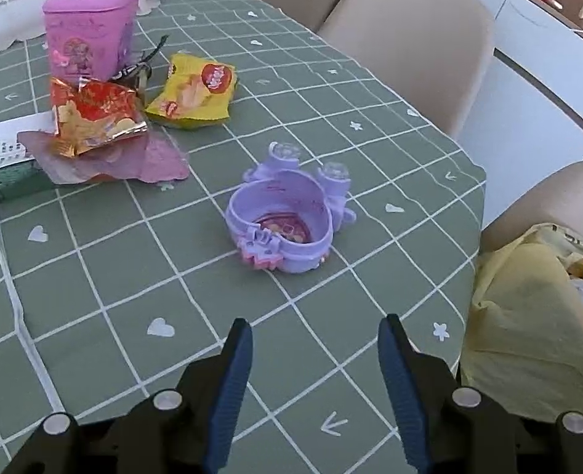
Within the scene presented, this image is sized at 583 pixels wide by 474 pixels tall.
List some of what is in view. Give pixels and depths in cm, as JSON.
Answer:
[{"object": "pink tin", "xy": [89, 30], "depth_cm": 25.5}, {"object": "purple toy tray", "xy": [283, 221], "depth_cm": 25.7}, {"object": "trash bag", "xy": [538, 332], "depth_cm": 22.8}, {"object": "red wrapper", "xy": [95, 119], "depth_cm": 21.5}, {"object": "green checked table", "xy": [71, 325], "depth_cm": 18.2}, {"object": "yellow snack packet", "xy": [197, 92], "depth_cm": 31.3}]

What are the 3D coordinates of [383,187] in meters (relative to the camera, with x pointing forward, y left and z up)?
(0.316, -0.079, 0.043)

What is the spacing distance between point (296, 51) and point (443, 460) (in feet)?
1.566

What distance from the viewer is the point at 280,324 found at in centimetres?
21.7

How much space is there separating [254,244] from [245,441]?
0.107 m

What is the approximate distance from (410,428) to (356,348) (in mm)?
144

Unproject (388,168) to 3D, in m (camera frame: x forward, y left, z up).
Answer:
(0.335, -0.089, 0.063)

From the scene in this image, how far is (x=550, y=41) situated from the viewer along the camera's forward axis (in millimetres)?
698

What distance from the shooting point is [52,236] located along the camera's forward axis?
211 millimetres

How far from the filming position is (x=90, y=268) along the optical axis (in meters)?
0.206

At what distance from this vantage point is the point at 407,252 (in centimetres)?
27.6

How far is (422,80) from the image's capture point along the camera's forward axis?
2.785ft

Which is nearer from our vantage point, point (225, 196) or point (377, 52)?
point (225, 196)

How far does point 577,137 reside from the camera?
2.456ft

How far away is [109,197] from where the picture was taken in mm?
241

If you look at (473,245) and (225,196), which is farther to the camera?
(473,245)

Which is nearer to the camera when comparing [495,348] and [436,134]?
[495,348]

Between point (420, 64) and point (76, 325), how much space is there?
0.913 meters
